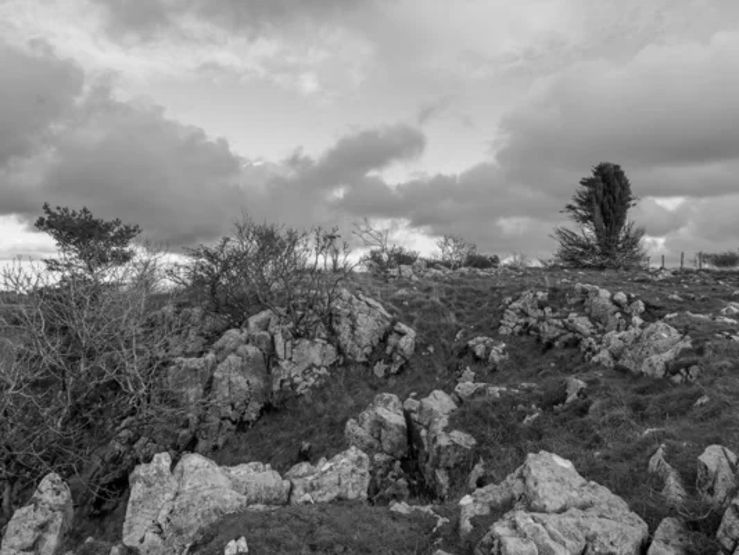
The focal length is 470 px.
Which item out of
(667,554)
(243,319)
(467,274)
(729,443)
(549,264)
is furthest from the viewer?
(549,264)

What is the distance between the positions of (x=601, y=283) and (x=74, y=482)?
3313 cm

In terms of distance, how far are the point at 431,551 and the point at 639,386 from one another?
10.1 metres

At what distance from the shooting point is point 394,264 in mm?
50875

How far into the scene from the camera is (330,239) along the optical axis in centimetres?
2990

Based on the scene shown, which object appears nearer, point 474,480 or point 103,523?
point 474,480

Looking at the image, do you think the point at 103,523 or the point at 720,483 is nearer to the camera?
the point at 720,483

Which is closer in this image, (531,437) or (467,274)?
(531,437)

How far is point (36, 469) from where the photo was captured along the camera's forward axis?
1680cm

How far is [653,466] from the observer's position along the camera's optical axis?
413 inches

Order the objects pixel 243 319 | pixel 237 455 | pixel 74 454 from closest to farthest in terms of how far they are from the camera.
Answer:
1. pixel 74 454
2. pixel 237 455
3. pixel 243 319

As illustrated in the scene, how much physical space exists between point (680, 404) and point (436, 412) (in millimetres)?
7414

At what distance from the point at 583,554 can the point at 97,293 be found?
909 inches

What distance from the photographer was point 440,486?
48.2 feet

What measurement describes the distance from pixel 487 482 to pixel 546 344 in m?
10.5

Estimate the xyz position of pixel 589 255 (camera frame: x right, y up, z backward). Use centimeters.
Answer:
(2291, 222, -4955)

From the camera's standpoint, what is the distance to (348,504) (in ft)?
39.2

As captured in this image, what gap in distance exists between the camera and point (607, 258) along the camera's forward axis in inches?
1920

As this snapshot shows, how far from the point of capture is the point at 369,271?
43289mm

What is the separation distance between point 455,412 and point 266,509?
26.2 feet

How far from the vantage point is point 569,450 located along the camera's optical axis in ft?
43.3

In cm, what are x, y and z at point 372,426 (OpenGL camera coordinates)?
(9, -549, -1736)

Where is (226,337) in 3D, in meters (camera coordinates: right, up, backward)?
(-7.79, -3.30, -25.55)
